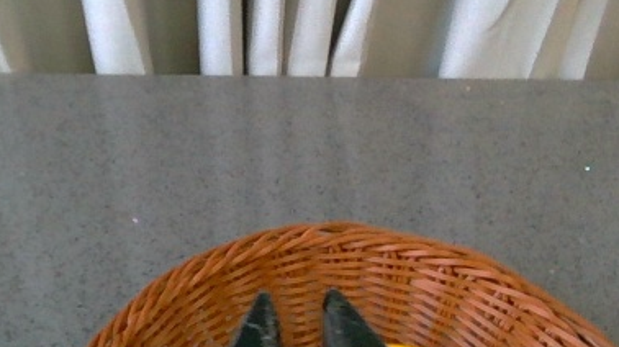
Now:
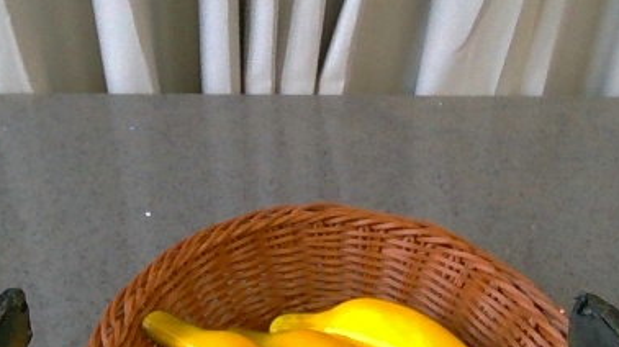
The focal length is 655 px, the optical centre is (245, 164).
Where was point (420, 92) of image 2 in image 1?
[444, 74]
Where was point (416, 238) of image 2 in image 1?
[454, 269]
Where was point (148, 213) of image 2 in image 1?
[135, 219]
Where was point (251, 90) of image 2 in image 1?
[255, 71]
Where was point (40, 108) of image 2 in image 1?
[18, 91]
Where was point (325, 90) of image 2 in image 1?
[338, 72]
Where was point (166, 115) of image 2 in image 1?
[159, 100]
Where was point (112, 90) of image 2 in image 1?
[99, 70]
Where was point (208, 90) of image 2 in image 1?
[207, 71]
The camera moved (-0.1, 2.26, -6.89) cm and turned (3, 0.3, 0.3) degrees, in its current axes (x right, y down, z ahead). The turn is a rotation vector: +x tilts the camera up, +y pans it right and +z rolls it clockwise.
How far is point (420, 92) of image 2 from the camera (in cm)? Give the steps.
In image 1: (444, 74)
Lens distortion: small
Without the rotation = (444, 74) rotated by (-3, -0.3, -0.3) degrees = (439, 108)
Parallax in x = 439 - 420 = 19 px
Pixels from centre = 439 - 245 = 194 px
Depth = (focal length · move right - pixels from centre · move ahead) / parallax = (655 · (-0.1) - 194 · (-6.89)) / 19 = (-65.5 - (-1336.66)) / 19 = 1271.16 / 19 = 66.9 cm
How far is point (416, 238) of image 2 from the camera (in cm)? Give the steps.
In image 1: (454, 269)
Lens distortion: small
Without the rotation = (454, 269) rotated by (-3, -0.3, -0.3) degrees = (453, 303)
Parallax in y = 303 - 238 = 65 px
Pixels from centre = 303 - 164 = 139 px
Depth = (focal length · move down - pixels from centre · move ahead) / parallax = (655 · 2.26 - 139 · (-6.89)) / 65 = (1480.3 - (-957.71)) / 65 = 2438.01 / 65 = 37.5 cm
